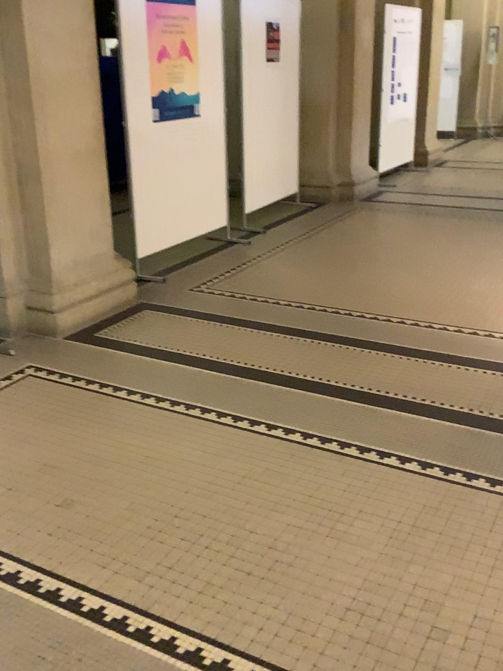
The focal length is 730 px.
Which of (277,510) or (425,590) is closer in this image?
(425,590)

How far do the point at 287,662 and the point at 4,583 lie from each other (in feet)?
2.85

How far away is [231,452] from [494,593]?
44.0 inches

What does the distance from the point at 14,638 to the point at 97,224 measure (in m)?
2.74

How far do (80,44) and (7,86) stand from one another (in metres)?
0.50

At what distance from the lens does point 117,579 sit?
2177 millimetres

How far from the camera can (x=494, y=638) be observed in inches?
76.1

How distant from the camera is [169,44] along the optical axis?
4.88 m

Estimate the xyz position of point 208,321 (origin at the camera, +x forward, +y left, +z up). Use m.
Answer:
(4.28, 0.25, 0.09)

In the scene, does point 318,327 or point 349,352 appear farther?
point 318,327

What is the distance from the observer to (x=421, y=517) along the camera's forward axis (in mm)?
2424

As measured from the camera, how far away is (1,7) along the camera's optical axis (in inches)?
139

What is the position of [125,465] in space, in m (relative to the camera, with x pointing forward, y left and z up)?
(2.77, 0.47, -0.49)

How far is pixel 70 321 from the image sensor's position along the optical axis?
4133 mm

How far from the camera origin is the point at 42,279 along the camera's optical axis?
4.06 meters

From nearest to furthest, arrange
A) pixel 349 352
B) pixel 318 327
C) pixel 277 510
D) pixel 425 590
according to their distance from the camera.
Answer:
1. pixel 425 590
2. pixel 277 510
3. pixel 349 352
4. pixel 318 327

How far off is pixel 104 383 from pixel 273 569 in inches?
61.1

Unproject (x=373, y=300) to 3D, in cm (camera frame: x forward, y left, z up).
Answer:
(449, -75, 22)

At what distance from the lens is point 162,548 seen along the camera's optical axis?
7.56ft

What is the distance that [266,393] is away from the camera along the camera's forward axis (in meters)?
3.35

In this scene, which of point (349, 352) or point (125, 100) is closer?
point (349, 352)

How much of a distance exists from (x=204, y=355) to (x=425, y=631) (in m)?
2.07

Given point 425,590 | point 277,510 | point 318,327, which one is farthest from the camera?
point 318,327
